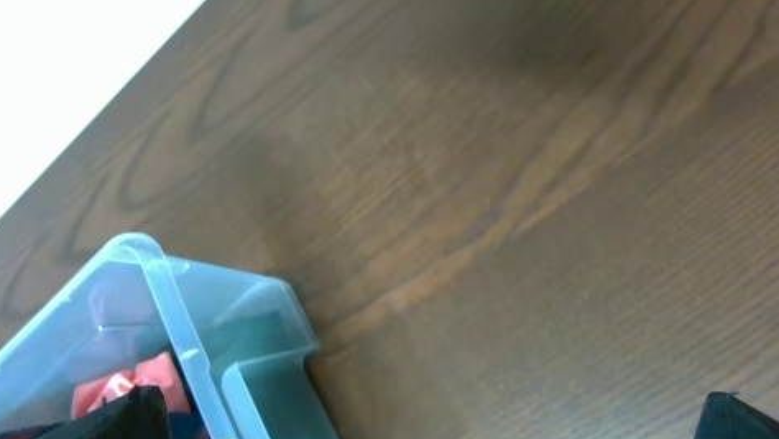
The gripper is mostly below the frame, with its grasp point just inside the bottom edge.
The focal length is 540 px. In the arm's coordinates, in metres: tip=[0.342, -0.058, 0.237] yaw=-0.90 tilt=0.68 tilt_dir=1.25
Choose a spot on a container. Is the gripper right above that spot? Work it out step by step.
Container: at (227, 341)
Spot straight below the gripper: (602, 344)
Offset right in the picture ~ -0.202 m
Offset up in the picture ~ 0.001 m
Picture right, in the arm's axes = (cos(yaw), sin(yaw)) = (cos(-0.90), sin(-0.90)) = (0.622, -0.783)
Picture up, in the arm's axes = (-sin(yaw), cos(yaw)) = (0.783, 0.622)
Move = offset right * picture right + offset up * picture up = -0.202 * (0.622, -0.783) + 0.001 * (0.783, 0.622) = (-0.125, 0.159) m
Target = tip + move = (0.342, -0.058) + (-0.125, 0.159) = (0.217, 0.101) m
Length of the move = sqrt((-0.125)**2 + 0.159**2) = 0.202 m
Lined up (within 0.02 m)? 0.202 >= 0.02, so no
